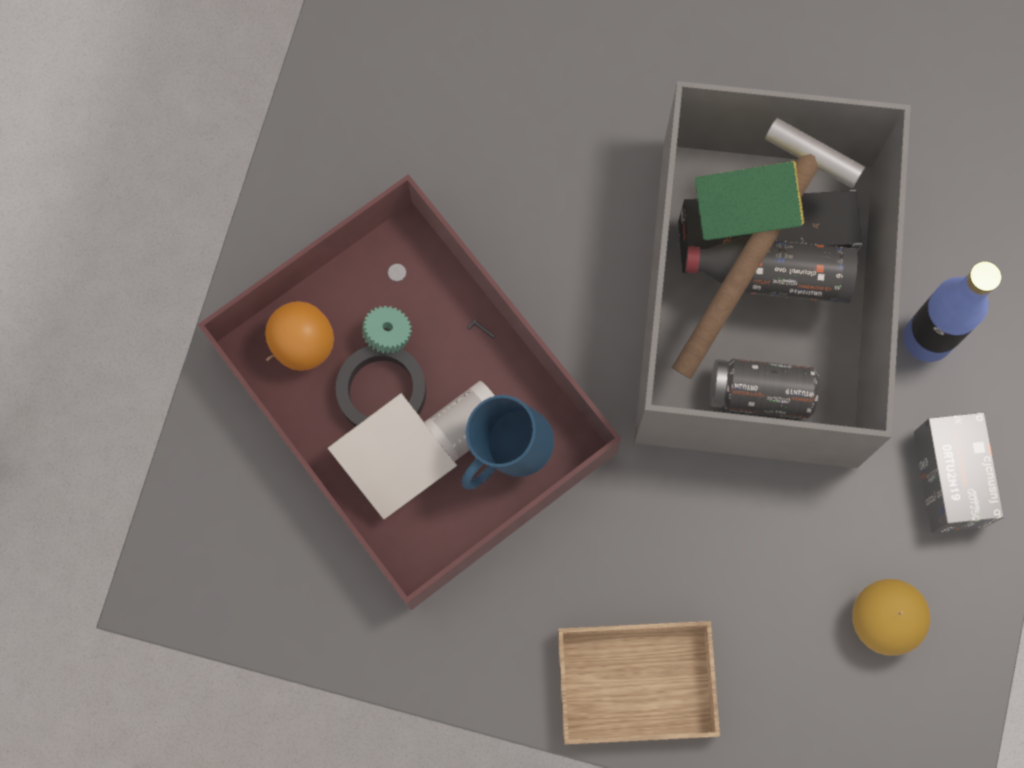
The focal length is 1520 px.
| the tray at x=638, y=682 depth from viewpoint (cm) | 170 |
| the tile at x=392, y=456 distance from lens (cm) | 171 |
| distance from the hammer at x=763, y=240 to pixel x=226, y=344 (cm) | 64 |
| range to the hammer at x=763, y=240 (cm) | 167 |
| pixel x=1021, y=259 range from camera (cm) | 182 |
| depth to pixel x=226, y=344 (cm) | 180 |
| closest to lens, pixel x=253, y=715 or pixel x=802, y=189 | pixel x=802, y=189 |
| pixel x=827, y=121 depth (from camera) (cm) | 174 |
